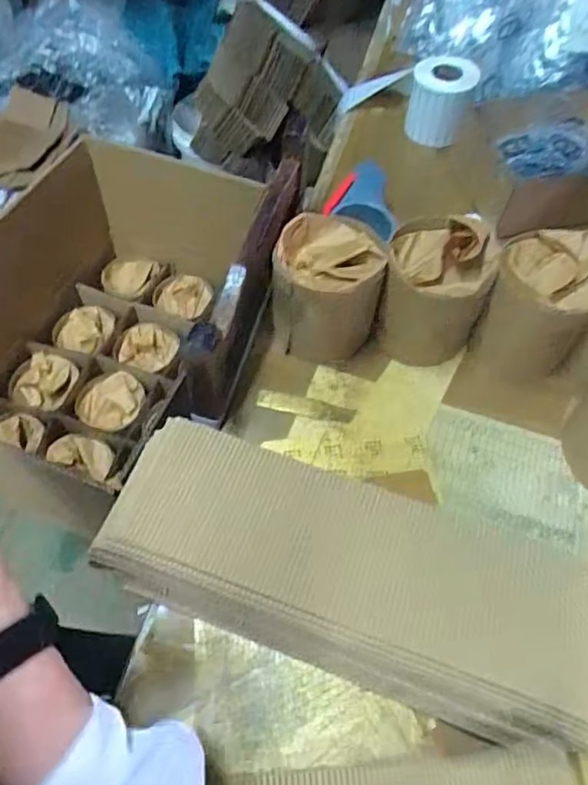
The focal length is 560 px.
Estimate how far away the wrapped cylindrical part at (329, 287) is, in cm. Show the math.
Edge pixels: (329, 216), (329, 364)
Real size ≈ 15.5 cm
Apparent size = 364 - 216 = 148 px
Depth = focal length × real size / apparent size = 560 × 15.5 / 148 = 58.6 cm
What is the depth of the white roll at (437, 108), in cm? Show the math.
Edge pixels: (449, 56), (433, 148)
Real size ≈ 13.4 cm
Apparent size = √((449 - 433)² + (148 - 56)²) = 93 px
Depth = focal length × real size / apparent size = 560 × 13.4 / 93 = 80.7 cm
